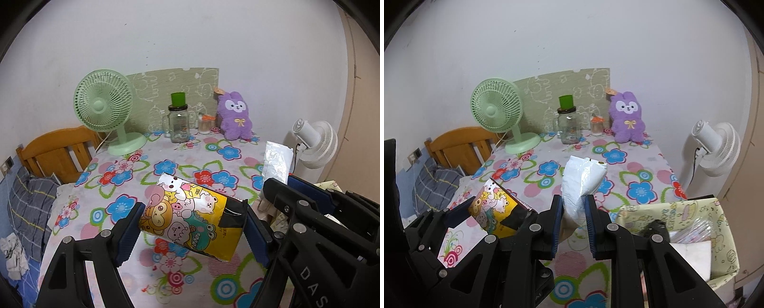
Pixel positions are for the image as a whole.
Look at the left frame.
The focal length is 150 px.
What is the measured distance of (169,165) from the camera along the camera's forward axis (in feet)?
1.45

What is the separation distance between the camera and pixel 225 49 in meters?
0.47

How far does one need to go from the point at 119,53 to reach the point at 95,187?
0.55 m

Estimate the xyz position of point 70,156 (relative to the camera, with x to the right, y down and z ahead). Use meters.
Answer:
(-0.729, -0.058, 0.657)

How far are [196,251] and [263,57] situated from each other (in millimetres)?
770

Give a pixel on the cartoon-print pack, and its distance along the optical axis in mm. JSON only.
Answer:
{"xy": [190, 215], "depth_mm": 96}

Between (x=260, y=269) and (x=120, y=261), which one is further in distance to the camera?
(x=260, y=269)

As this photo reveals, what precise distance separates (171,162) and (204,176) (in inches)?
4.71

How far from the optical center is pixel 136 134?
0.60m

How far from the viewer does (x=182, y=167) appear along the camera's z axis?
432 mm

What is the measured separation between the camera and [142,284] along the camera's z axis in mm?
175

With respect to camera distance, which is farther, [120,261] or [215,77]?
[215,77]

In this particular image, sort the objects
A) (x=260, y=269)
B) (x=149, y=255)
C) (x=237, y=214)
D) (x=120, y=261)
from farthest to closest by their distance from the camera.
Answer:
(x=149, y=255) > (x=260, y=269) > (x=237, y=214) > (x=120, y=261)

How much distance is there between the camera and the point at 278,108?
0.65m

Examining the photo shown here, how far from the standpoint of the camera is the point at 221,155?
47.7 centimetres

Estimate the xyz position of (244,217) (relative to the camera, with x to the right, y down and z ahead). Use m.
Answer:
(0.038, 0.037, 0.096)

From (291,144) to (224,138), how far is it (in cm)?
55.9

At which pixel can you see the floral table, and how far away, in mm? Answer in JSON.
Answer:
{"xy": [123, 170], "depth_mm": 432}

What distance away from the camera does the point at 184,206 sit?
0.328 feet
